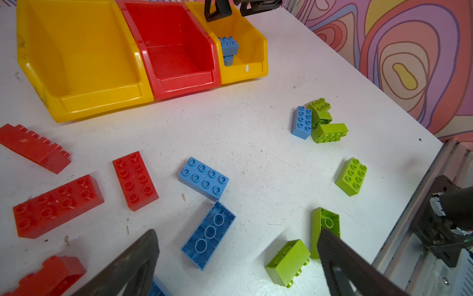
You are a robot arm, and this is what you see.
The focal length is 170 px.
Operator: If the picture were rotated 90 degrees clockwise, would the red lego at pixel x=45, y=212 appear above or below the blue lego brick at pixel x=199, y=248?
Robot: above
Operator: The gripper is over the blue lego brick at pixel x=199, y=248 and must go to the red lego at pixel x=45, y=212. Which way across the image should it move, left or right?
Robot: left
